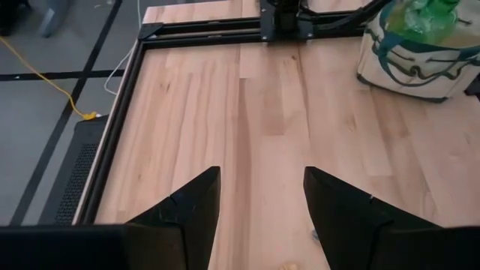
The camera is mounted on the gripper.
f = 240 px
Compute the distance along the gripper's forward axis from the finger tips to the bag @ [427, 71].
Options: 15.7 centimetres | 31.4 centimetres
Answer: 31.4 centimetres
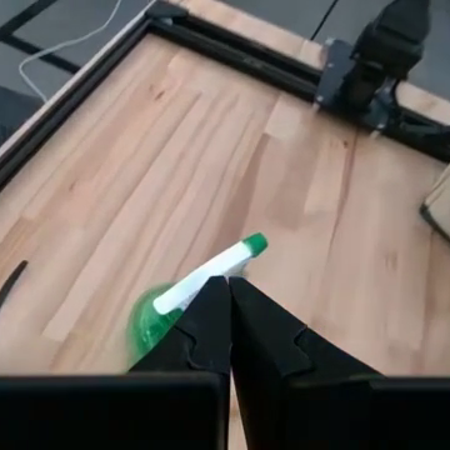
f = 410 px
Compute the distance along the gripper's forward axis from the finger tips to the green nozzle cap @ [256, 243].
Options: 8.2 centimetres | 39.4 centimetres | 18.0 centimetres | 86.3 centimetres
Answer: 18.0 centimetres
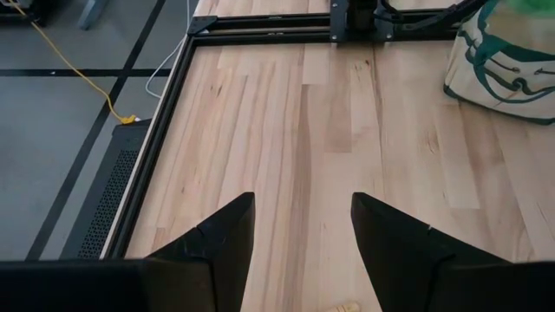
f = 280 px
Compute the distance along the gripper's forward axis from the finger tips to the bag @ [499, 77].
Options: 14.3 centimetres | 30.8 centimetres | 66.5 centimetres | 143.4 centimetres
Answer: 30.8 centimetres
